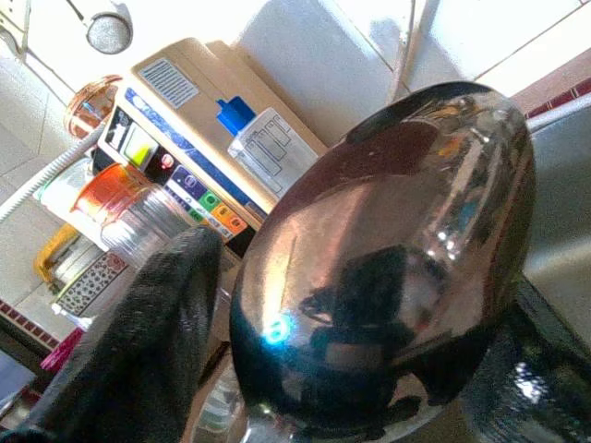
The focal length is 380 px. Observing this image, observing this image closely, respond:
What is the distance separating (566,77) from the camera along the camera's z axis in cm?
33.1

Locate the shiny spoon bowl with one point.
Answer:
(389,258)

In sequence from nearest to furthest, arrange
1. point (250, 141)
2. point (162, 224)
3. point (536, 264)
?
1. point (250, 141)
2. point (536, 264)
3. point (162, 224)

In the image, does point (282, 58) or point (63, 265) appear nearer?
point (282, 58)

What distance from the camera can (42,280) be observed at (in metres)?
0.827

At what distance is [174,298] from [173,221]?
38.5 cm

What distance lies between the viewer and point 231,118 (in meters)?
0.347

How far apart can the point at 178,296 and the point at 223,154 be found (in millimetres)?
321

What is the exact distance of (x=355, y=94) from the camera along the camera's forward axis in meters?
0.460

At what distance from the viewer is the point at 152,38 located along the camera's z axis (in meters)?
0.547

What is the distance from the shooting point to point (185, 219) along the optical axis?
17.29 inches

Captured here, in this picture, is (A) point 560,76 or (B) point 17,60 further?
(B) point 17,60

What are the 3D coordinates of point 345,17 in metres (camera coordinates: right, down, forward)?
(0.057, -0.224, 0.412)

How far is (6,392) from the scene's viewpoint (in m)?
0.749

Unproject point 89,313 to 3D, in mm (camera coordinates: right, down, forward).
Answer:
(-252, 116, 452)

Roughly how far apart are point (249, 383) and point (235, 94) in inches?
15.39

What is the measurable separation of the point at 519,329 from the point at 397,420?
26 mm

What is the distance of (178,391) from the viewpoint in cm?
6.8
